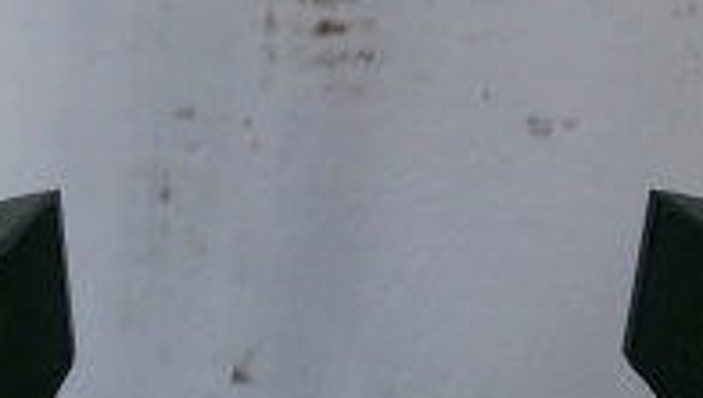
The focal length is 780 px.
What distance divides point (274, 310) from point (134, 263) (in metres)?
0.056

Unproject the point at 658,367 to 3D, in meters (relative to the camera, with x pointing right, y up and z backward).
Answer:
(0.041, -0.023, -0.107)

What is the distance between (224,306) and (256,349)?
0.020 meters

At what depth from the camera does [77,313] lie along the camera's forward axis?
0.292 metres

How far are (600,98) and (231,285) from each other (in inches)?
5.67

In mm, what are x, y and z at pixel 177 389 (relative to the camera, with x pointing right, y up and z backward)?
(-68, -74, -294)

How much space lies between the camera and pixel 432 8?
0.875 ft

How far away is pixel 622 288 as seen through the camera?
0.903ft

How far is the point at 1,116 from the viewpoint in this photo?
0.932 ft

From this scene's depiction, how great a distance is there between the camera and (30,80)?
281mm

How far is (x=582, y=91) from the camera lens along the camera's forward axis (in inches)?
10.50

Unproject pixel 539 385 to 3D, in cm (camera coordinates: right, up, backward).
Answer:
(6.6, -6.7, -28.2)

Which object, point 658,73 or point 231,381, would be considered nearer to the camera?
point 658,73

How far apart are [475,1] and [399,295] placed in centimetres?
10.5

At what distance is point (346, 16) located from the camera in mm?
269

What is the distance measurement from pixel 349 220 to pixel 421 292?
36 mm

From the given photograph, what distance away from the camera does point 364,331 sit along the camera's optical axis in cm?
28.5

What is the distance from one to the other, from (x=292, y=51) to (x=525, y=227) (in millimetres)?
101

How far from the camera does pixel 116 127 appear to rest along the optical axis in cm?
28.1
